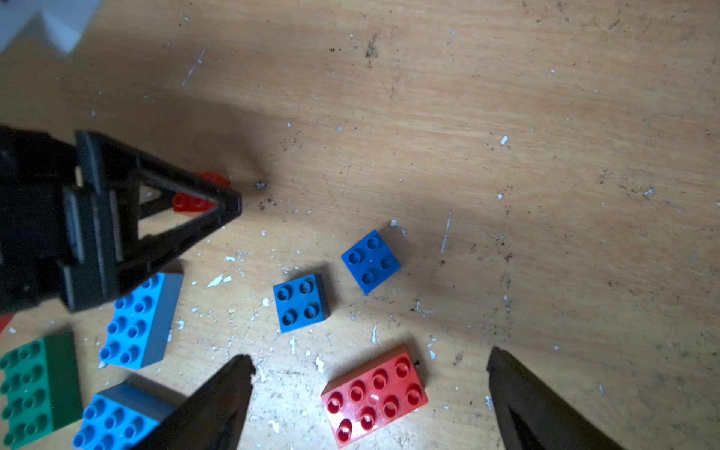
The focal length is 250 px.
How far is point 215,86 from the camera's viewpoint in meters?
0.236

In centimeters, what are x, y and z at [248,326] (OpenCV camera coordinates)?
(-8.8, 7.3, 19.3)

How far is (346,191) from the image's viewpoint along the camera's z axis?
206 mm

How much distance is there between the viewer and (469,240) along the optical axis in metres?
0.191

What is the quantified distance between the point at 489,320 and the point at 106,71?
0.407 metres

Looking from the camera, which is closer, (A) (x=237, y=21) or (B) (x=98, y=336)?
(B) (x=98, y=336)

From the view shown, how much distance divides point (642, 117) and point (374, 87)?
21.5cm

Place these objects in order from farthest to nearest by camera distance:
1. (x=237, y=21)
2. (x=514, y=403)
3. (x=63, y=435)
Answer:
(x=237, y=21)
(x=63, y=435)
(x=514, y=403)

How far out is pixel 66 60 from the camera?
256 millimetres

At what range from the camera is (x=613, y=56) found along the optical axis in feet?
0.692

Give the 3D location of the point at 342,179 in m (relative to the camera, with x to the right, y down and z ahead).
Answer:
(-0.017, -0.034, 0.208)

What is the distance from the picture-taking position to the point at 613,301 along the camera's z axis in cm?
17.5

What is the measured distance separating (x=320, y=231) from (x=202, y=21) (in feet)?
0.777

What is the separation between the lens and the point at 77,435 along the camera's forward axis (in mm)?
166

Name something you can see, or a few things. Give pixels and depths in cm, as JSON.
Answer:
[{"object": "studded red rectangle", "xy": [374, 396], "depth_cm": 16.0}]

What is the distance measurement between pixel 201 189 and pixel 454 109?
19.5 centimetres

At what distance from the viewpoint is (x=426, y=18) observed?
0.760 feet

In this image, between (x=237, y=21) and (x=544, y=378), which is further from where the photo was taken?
(x=237, y=21)
